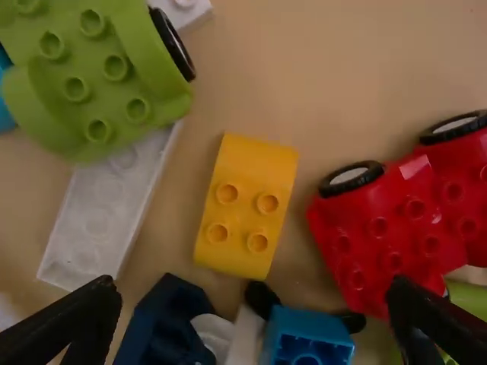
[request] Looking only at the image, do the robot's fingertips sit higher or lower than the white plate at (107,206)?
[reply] lower
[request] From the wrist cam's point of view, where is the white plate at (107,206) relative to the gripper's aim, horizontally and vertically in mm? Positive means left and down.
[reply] [62, -9]
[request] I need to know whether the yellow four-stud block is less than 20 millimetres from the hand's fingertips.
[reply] no
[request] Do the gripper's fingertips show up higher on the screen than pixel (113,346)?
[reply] yes
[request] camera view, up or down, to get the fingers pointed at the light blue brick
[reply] down
